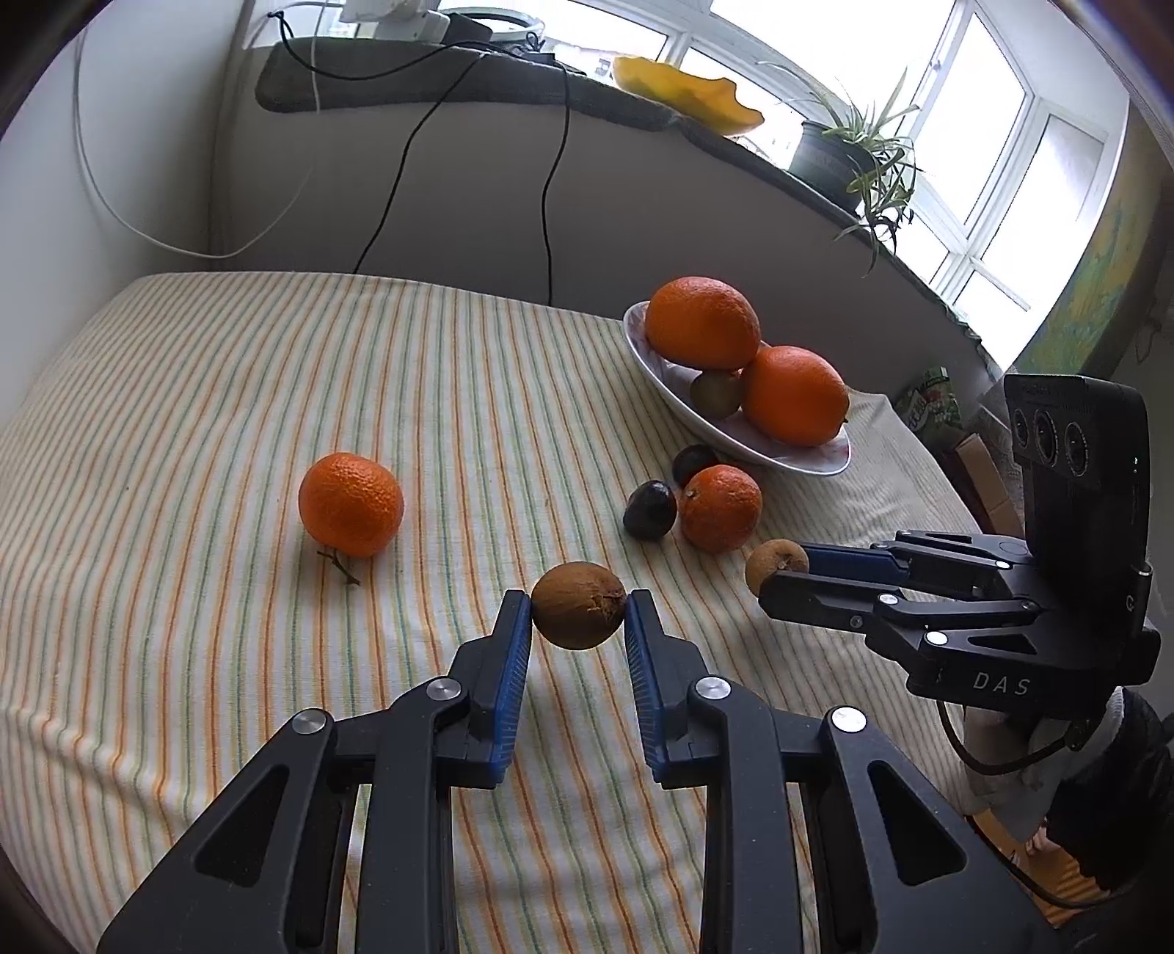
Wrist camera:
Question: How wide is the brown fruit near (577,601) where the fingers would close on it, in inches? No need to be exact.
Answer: 1 in

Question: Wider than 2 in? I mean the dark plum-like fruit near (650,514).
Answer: No

